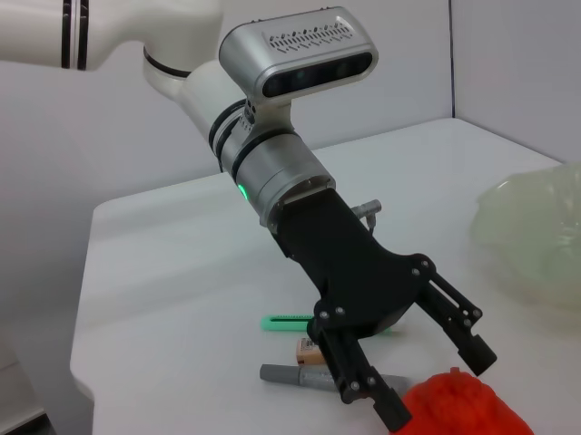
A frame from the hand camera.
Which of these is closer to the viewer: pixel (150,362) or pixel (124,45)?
pixel (150,362)
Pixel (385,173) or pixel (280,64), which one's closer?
pixel (280,64)
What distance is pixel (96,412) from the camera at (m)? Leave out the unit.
0.43
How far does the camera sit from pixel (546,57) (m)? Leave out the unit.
0.68
